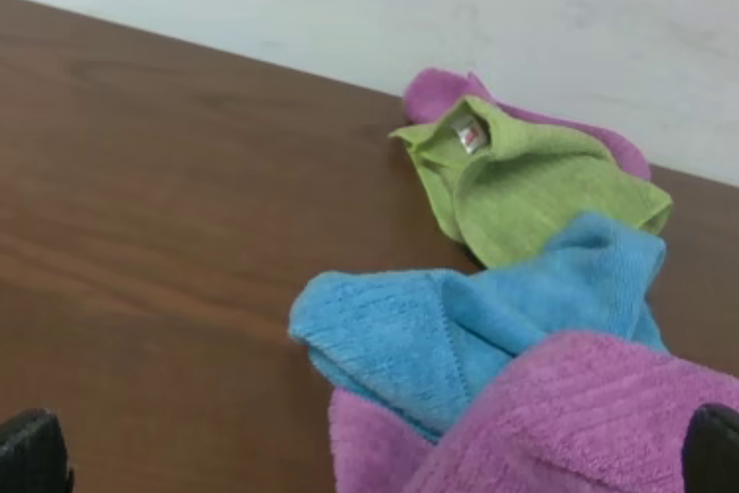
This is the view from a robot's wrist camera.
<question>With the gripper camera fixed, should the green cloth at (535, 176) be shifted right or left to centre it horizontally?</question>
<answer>Left</answer>
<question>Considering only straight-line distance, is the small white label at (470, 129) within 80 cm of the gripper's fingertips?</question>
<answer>Yes</answer>
